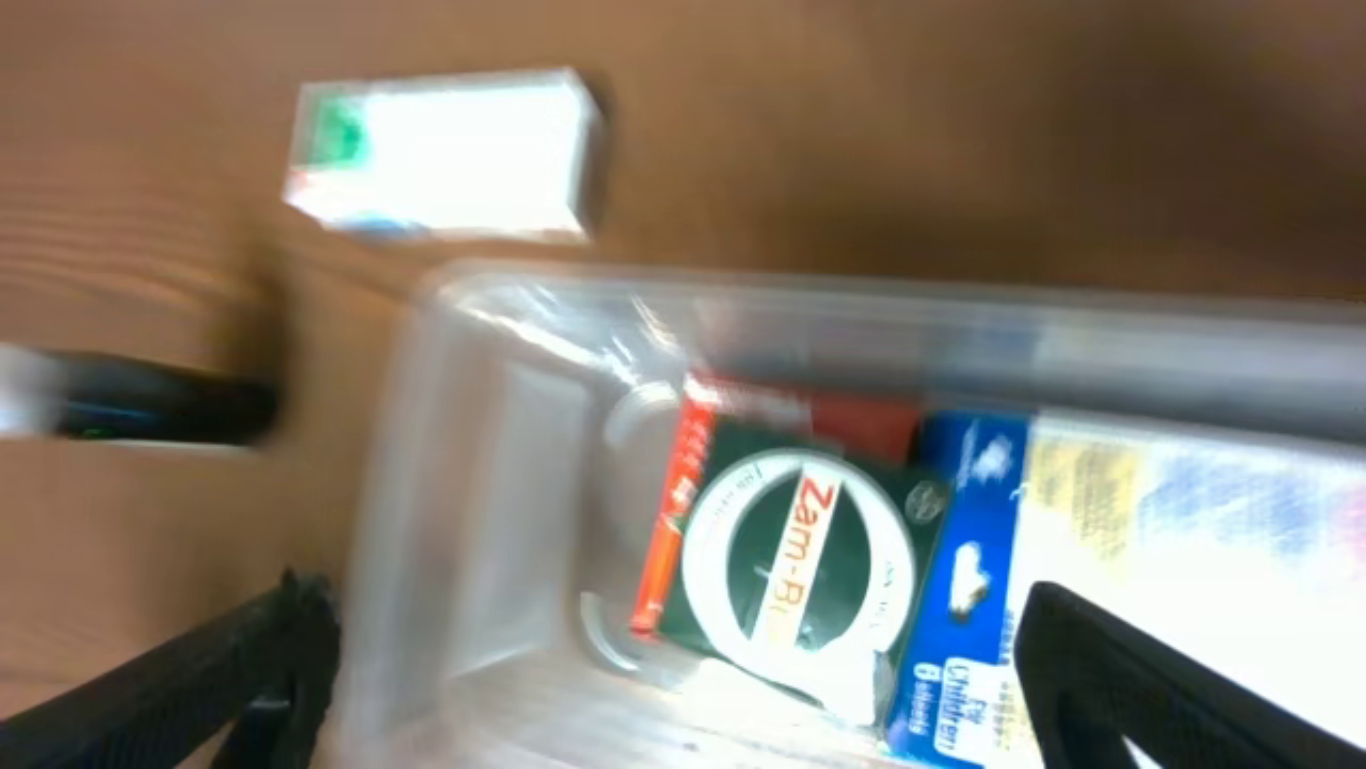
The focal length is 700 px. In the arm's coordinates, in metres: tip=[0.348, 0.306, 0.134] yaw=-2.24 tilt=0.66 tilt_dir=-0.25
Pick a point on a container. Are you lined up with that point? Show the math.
Container: at (500, 673)
Where the gripper would land if lowered straight down: (786, 567)
Gap right in the image ≈ -0.117 m
Gap up in the image ≈ -0.048 m
Image right, in the arm's axes = (cos(yaw), sin(yaw)) = (cos(-2.24), sin(-2.24)) = (-0.620, -0.784)
Image up, in the arm's axes = (-sin(yaw), cos(yaw)) = (0.784, -0.620)
Move = gap right · image right + gap up · image up = -0.117 · (-0.620, -0.784) + (-0.048) · (0.784, -0.620) = (0.035, 0.121) m
New position = tip + move = (0.348, 0.306) + (0.035, 0.121) = (0.383, 0.427) m
Length of the move = √(0.035² + 0.121²) = 0.126 m
Lined up (within 0.02 m)? 0.126 ≥ 0.02, so no
